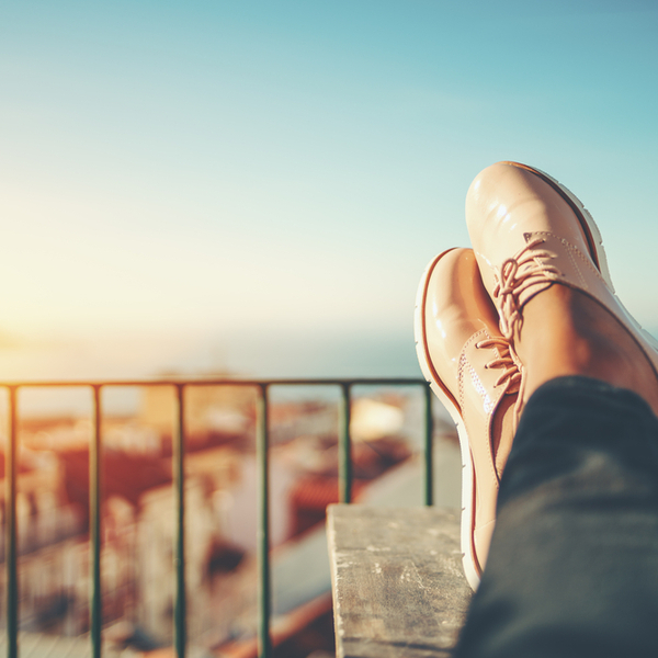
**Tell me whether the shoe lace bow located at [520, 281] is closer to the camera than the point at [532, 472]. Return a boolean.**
False

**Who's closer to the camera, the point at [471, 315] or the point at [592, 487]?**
point at [592, 487]

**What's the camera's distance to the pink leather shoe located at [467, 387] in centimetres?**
48

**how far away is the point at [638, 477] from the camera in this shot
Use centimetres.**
28

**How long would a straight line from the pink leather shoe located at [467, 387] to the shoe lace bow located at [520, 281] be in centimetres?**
8

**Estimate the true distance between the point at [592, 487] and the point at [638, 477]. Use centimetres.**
2

